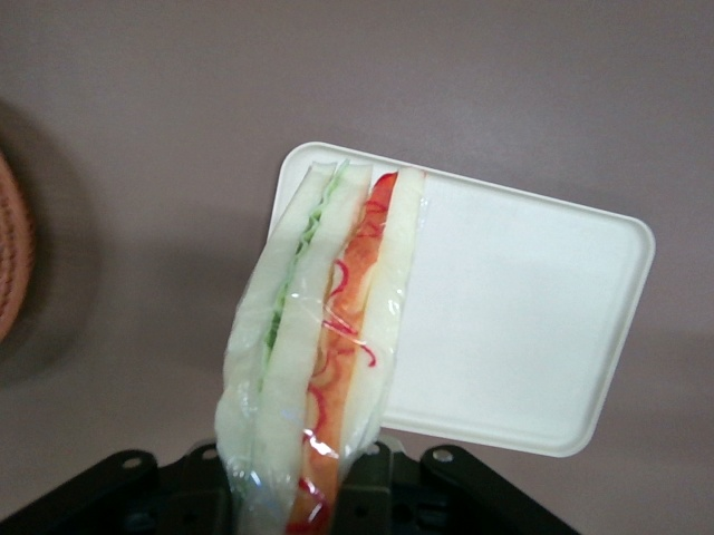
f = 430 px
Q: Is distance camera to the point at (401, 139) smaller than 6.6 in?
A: No
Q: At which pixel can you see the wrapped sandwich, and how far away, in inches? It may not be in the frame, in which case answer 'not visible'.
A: (324, 347), 5.4 in
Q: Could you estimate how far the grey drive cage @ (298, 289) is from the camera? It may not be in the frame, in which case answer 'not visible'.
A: not visible
